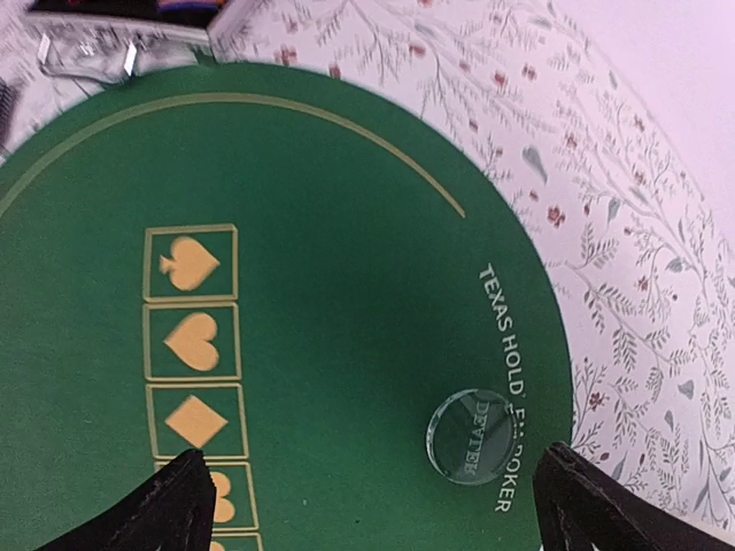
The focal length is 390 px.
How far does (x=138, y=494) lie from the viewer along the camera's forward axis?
0.066 m

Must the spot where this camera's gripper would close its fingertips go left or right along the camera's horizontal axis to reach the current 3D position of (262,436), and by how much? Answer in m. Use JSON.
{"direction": "left", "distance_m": 0.060}

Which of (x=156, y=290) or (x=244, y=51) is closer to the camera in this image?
(x=156, y=290)

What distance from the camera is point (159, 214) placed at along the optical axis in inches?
8.32

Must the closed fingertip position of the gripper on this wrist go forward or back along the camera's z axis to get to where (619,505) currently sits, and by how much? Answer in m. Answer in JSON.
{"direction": "back", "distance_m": 0.036}

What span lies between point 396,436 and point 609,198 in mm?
260

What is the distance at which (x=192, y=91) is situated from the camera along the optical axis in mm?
233

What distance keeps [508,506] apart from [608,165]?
0.955 ft

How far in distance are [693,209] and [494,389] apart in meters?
0.321

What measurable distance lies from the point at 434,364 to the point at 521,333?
0.065 meters

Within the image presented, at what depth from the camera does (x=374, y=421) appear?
21.2cm

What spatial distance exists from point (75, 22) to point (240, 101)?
16.4 centimetres

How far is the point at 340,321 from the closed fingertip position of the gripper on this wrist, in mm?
131

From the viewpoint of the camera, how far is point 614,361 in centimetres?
25.6

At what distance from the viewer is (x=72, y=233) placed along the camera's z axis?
19.7 centimetres

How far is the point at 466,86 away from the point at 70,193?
0.300 m

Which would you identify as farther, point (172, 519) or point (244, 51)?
point (244, 51)

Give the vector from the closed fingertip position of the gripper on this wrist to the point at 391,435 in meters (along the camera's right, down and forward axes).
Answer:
(0.011, 0.041, 0.118)

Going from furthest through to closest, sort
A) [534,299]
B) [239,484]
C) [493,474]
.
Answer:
[534,299]
[493,474]
[239,484]

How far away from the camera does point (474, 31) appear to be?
0.301 m

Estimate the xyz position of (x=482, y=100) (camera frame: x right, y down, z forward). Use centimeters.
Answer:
(9.0, -13.7, 28.1)

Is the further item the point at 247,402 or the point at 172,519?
the point at 247,402

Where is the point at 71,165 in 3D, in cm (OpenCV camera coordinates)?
(-20.0, -7.2, 20.4)

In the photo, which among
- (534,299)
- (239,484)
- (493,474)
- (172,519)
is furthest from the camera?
(534,299)

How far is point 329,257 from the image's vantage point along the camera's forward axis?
0.227 m

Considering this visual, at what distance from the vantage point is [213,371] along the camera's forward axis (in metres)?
0.200

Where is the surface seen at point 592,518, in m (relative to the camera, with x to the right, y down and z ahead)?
(0.048, 0.053, 0.063)
